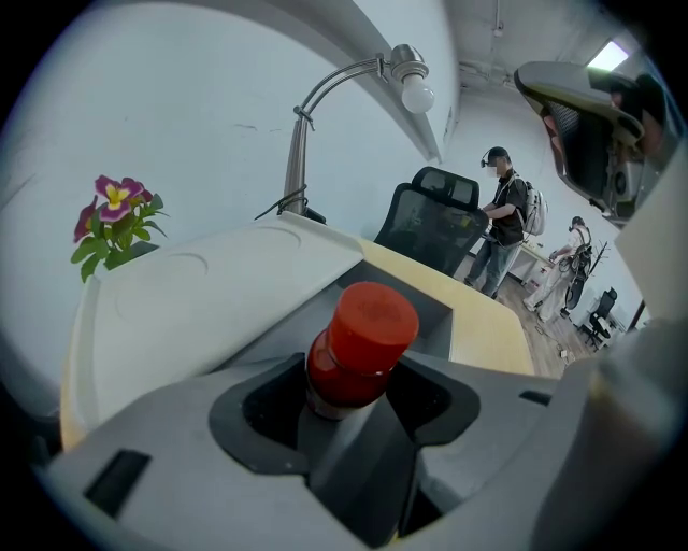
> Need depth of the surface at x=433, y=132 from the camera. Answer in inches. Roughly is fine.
51
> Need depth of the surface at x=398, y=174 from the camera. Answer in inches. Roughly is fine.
56
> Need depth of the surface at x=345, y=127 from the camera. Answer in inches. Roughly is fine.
25
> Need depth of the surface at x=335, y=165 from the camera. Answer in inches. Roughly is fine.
29
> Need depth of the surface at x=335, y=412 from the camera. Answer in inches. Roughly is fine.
3
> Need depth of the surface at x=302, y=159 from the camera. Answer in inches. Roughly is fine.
10
